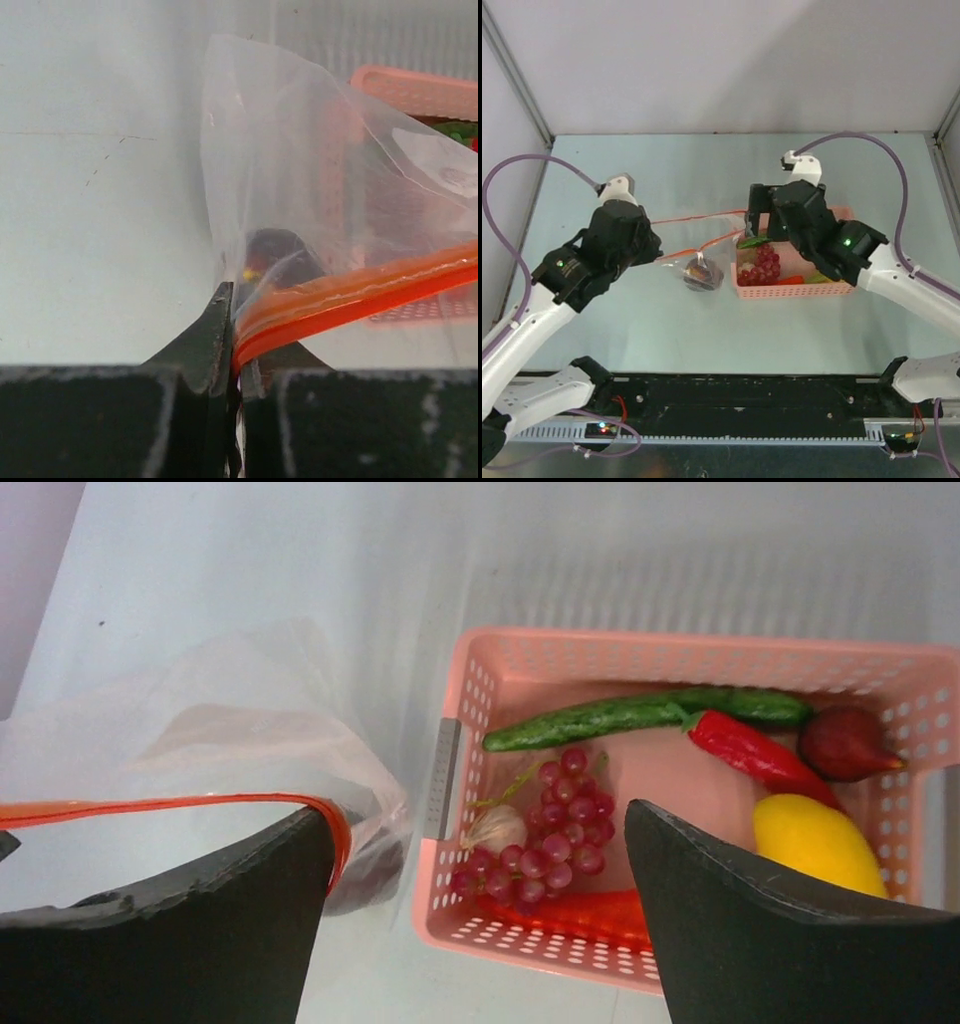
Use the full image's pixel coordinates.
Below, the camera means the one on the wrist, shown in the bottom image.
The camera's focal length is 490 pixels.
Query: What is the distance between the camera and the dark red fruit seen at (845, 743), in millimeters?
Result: Somewhere near 293 mm.
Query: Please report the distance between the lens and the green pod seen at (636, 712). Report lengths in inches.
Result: Approximately 13.5 in.
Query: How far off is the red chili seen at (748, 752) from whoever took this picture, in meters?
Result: The depth is 0.312 m.
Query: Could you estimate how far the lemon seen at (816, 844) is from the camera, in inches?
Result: It's about 11.0 in away.
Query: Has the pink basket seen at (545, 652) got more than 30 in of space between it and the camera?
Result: No
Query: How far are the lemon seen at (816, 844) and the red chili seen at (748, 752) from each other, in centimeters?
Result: Roughly 6.6 cm.
